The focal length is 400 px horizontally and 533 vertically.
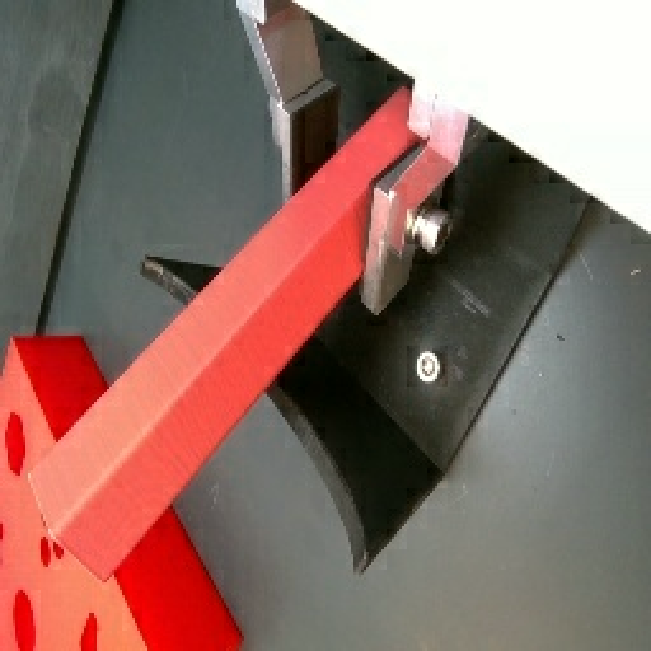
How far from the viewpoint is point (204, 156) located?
0.814 feet

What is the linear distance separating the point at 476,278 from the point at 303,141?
0.076 meters

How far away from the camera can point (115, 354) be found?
303mm

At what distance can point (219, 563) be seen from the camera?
24.2 cm

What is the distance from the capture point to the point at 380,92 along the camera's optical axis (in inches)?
6.41

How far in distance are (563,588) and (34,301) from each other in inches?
16.20

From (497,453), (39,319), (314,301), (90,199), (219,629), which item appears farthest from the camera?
(39,319)

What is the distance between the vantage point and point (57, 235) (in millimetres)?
339

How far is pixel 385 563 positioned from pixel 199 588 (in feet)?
0.399

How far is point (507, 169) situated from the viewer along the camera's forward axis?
14.4 centimetres

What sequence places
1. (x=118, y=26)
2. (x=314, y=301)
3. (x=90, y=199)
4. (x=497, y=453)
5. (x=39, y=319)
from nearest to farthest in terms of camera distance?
(x=314, y=301) < (x=497, y=453) < (x=118, y=26) < (x=90, y=199) < (x=39, y=319)

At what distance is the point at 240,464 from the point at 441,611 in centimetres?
12.1

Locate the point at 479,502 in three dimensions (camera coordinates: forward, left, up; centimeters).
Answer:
(16.0, -6.5, -5.3)

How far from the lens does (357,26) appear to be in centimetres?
8.6

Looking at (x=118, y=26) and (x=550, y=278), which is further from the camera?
(x=118, y=26)

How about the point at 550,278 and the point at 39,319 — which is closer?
the point at 550,278

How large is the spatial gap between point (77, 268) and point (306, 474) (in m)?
0.254

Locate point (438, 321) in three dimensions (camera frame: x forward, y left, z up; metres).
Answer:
(0.162, -0.049, 0.002)

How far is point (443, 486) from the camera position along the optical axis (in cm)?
16.8

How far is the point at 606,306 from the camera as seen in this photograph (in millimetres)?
137

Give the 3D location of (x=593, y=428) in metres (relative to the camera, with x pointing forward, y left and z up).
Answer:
(0.139, -0.097, -0.027)

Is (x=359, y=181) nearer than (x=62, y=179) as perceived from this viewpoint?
Yes

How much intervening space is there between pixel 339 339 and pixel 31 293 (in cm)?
31.2
